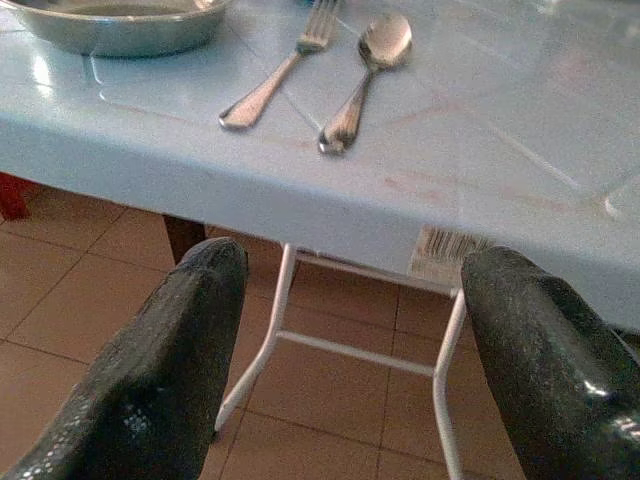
**how far away is the spot at (71, 175) from the camera in this shot
[a] 28 millimeters
[b] 55 millimeters
[c] 109 millimeters
[d] 217 millimeters**
d

**Estimate how far the spot at (540, 183) lies from the spot at (72, 44) in the physical scene.
[a] 290 millimeters
[b] 548 millimeters**
a

**Checking: how far is the spot at (540, 183) from my camera right now?
[a] 1004 millimeters
[b] 459 millimeters
[c] 96 millimeters
[d] 210 millimeters**
d

**what is the distance from camera to the spot at (250, 21) minus the distance to the spot at (625, 305)
[a] 107 millimeters
[b] 158 millimeters**
b

